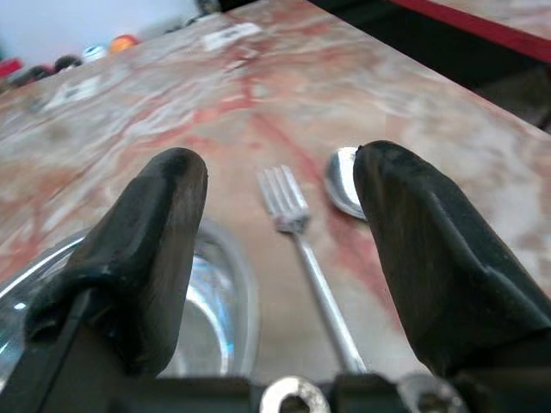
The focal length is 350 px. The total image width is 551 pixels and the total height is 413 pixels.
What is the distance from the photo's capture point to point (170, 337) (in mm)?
68

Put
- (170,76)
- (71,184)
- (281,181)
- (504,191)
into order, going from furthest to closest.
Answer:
1. (170,76)
2. (71,184)
3. (281,181)
4. (504,191)

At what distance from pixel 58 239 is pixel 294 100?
247 millimetres

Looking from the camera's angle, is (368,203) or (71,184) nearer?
(368,203)

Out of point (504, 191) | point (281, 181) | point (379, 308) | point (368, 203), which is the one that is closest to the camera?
point (368, 203)

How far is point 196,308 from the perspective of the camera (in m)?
0.174

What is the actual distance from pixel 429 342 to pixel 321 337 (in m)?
0.095

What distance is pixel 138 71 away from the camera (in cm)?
62.3

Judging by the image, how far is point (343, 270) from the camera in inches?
7.05

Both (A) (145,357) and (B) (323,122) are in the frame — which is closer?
(A) (145,357)

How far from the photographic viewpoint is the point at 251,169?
274 mm

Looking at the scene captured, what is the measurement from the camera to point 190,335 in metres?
0.170

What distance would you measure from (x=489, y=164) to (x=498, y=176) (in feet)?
0.041

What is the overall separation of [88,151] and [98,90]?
0.846 feet

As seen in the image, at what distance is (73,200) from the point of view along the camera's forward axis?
0.317 metres

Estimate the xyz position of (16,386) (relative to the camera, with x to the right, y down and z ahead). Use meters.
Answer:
(-0.037, 0.027, 0.050)

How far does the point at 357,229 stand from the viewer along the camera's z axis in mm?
198

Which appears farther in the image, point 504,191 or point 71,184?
point 71,184

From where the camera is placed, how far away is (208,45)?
0.628 m

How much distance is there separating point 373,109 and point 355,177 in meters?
0.213

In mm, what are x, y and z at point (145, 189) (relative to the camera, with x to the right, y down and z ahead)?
(-25, -2, 67)

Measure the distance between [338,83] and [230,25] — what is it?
448 mm

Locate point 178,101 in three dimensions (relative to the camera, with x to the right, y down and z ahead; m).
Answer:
(-0.122, -0.126, 0.443)
